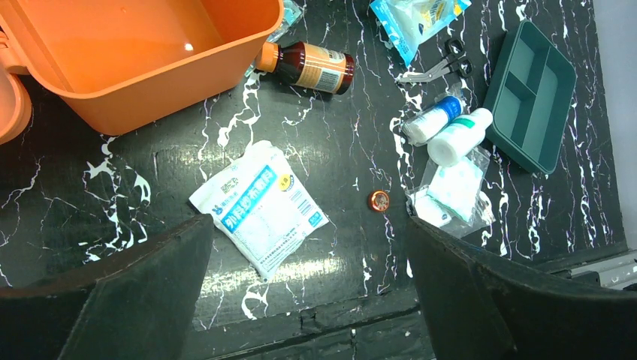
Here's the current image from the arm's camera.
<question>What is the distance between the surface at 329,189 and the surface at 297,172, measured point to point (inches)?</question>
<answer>The distance is about 1.7 in.</answer>
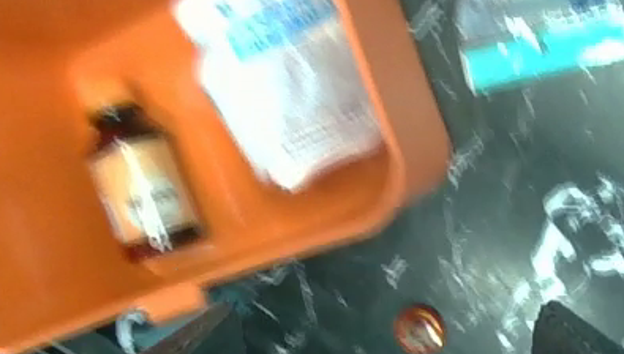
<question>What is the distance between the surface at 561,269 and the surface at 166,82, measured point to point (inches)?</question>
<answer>The distance is about 9.6 in.</answer>
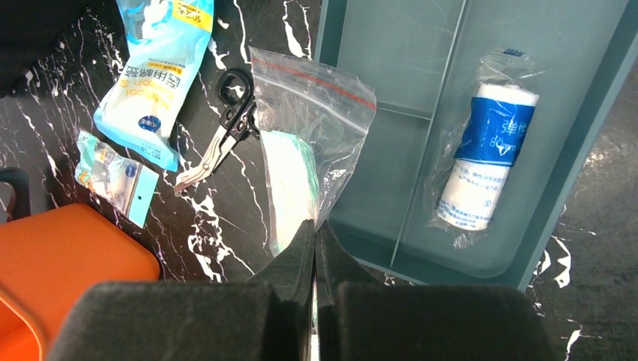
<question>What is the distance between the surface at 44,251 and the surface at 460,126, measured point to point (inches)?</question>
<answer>The distance is about 15.4 in.</answer>
